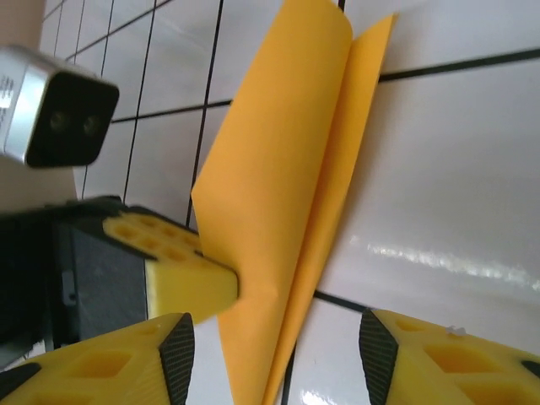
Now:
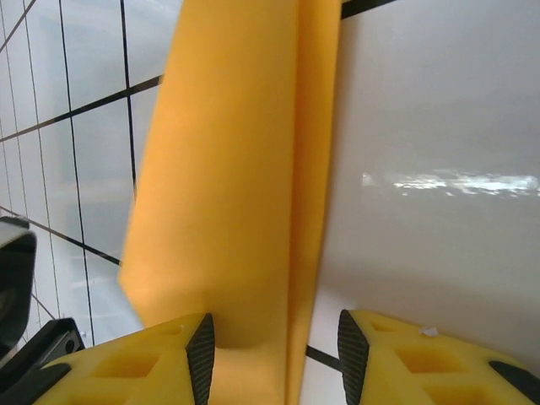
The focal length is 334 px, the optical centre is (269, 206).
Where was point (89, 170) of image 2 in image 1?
[146, 164]
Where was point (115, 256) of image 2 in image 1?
hidden
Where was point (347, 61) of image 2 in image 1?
[390, 105]
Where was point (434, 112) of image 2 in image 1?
[442, 140]
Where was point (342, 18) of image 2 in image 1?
[391, 81]
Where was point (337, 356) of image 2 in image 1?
[356, 301]
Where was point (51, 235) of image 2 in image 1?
hidden
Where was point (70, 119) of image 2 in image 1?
[135, 122]
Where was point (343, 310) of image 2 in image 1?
on the gripper
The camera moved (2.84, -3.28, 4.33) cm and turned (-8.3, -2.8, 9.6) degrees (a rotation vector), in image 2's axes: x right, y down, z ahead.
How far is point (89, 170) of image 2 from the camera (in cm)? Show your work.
Match in image 1: (146, 164)
Lens distortion: small
With the camera's turn undone = (146, 164) rotated by (8.3, 2.8, -9.6) degrees = (152, 135)
Parallax in x = 152 - 89 = 63 px
Pixels from centre = 152 - 269 = -117 px
Depth = (focal length * move right - pixels from centre * move ahead) / parallax = (334 * 2.84 - (-117) * 4.33) / 63 = (948.56 - (-506.61)) / 63 = 1455.17 / 63 = 23.1 cm
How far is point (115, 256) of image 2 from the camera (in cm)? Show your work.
Match in image 1: hidden, so can't triangulate
Depth by eye ≈ 21.5 cm
